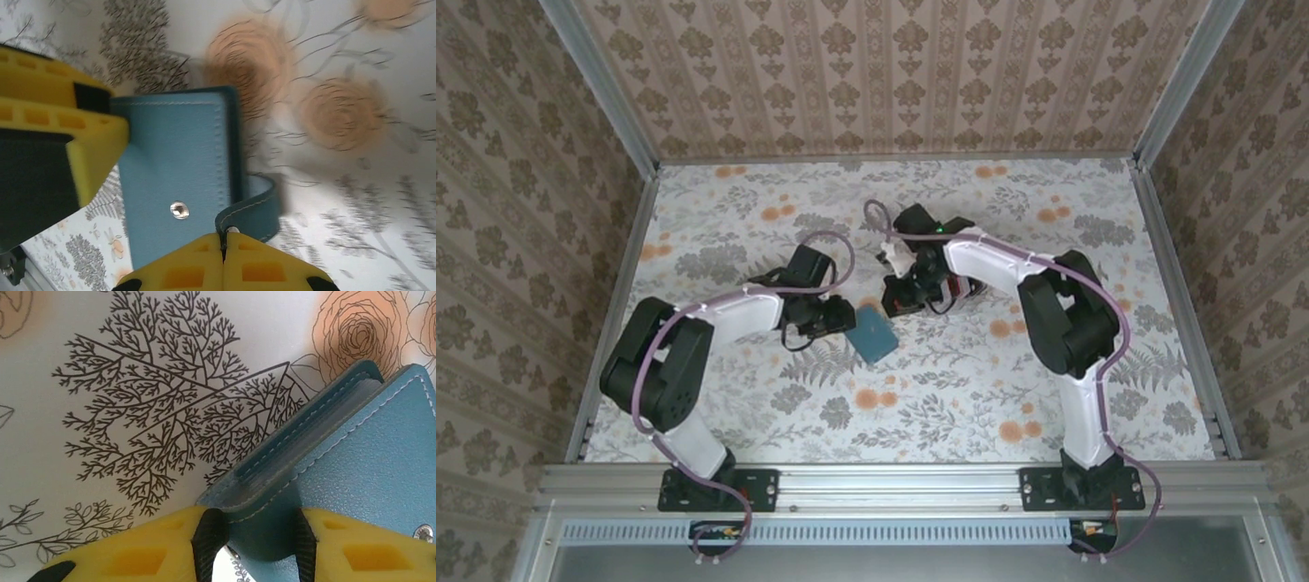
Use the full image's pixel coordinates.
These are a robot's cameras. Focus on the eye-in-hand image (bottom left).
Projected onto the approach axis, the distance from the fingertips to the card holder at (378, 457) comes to 1.1 centimetres.
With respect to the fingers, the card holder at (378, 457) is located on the right.
